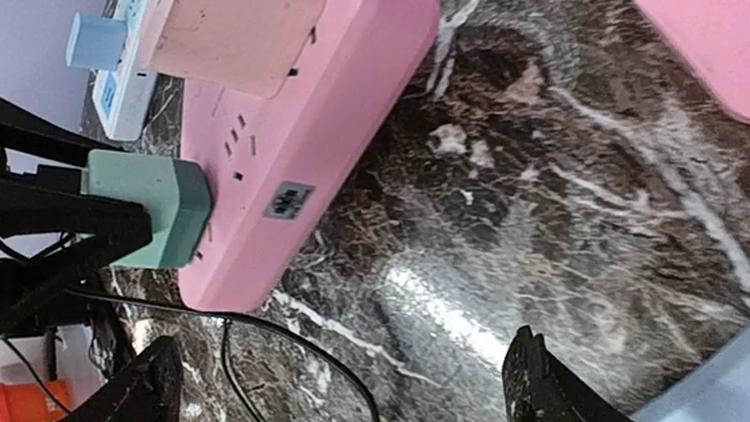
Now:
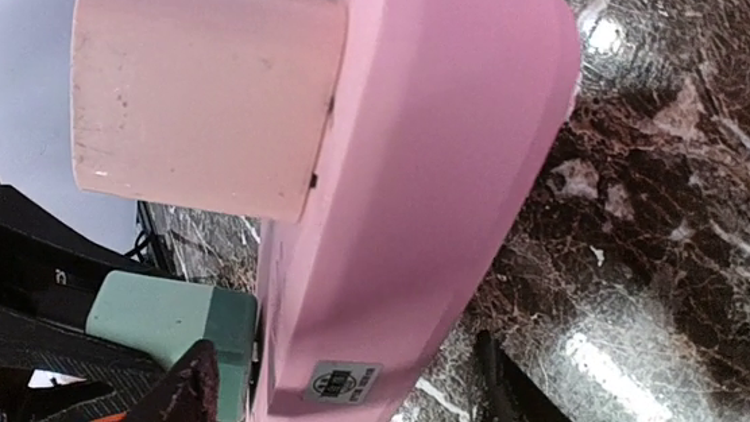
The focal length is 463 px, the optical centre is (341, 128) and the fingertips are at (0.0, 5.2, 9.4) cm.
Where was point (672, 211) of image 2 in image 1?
[521, 158]
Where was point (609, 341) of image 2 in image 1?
[481, 265]
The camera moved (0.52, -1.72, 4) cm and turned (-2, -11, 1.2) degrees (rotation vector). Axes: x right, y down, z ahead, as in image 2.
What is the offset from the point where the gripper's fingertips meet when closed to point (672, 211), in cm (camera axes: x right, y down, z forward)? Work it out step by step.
Same point in image 1: (521, 158)
Lens distortion: too large to triangulate
Depth ~ 9.5 cm
Right of the camera ~ 8.3 cm
Down from the camera ~ 2.1 cm
From the fingertips = (right, down, depth) - fingertips = (8.3, 2.1, 9.5) - (0.0, 5.2, 9.4) = (8.3, -3.1, 0.1) cm
Would closing now pinch that exact spot? no
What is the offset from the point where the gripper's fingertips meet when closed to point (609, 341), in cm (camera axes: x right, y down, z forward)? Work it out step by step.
Same point in image 1: (481, 265)
Lens distortion: too large to triangulate
Depth ~ 10.5 cm
Right of the camera ~ 7.5 cm
Down from the camera ~ 6.0 cm
From the fingertips = (right, down, depth) - fingertips = (7.5, 6.0, 10.5) - (0.0, 5.2, 9.4) = (7.5, 0.8, 1.1) cm
Would closing now pinch that exact spot? no
